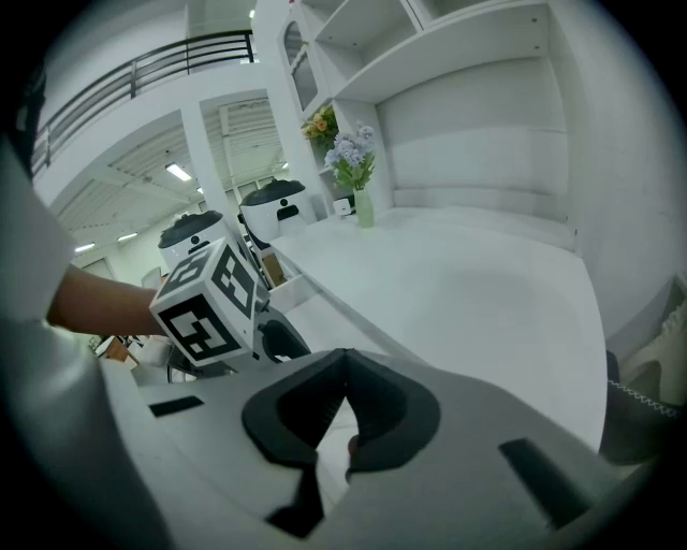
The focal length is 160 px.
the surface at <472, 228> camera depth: 35 centimeters
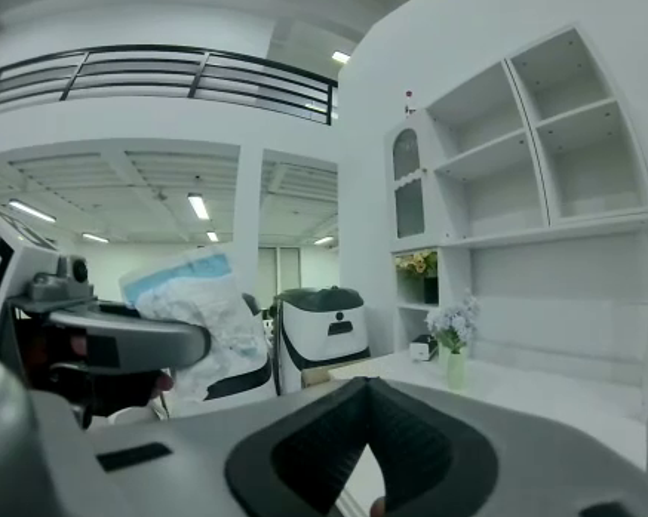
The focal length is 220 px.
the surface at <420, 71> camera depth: 110 centimeters
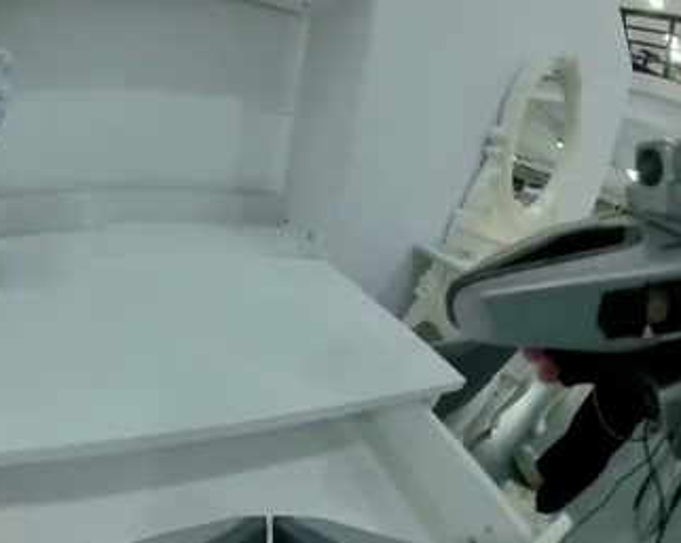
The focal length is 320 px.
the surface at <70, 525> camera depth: 17 centimeters
